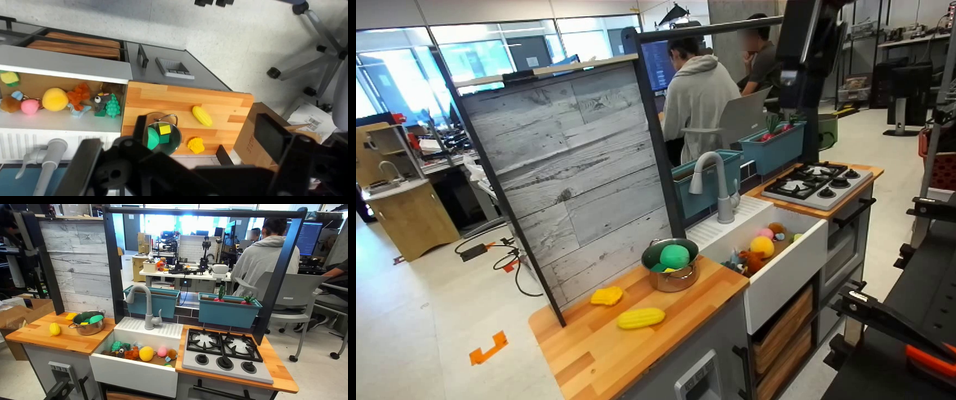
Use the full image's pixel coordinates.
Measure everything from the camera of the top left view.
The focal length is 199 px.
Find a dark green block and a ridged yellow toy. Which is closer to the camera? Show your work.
Dark green block: pixel (164, 138), depth ~ 62.5 cm
Ridged yellow toy: pixel (202, 115), depth ~ 56.5 cm
Comparison: 56.5 < 62.5
Answer: ridged yellow toy
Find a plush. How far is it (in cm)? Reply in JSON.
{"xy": [152, 138], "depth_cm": 59.6}
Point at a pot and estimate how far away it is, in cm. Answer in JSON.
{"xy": [175, 140], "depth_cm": 62.2}
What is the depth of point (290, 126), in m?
1.15
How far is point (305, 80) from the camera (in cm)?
142.5
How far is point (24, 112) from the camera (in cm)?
54.0
